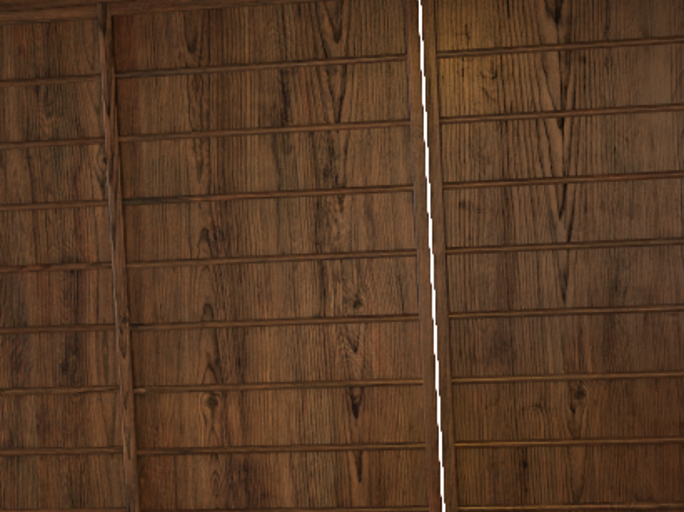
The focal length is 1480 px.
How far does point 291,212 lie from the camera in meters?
4.43

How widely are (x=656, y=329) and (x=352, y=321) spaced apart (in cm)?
88

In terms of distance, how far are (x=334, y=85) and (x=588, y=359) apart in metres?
1.09

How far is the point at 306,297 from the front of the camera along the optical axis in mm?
4438

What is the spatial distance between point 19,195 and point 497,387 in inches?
62.0

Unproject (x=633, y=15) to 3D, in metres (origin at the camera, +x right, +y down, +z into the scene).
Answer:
(0.83, -0.69, 4.30)

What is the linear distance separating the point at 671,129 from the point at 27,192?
194 centimetres

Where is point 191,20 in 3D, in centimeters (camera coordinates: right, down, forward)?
(-45, -71, 441)

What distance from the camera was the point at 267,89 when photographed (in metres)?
4.40

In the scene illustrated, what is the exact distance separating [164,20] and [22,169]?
0.64 meters

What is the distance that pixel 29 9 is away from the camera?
14.7 ft

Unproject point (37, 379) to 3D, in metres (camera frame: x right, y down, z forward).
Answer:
(-0.95, 0.39, 4.57)

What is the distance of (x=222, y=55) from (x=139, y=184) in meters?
0.46

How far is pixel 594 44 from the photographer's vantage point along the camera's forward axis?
4.30 metres

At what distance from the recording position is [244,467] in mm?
4495

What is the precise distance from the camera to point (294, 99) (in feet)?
14.4

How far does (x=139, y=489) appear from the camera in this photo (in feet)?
14.8

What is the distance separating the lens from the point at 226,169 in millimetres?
4432
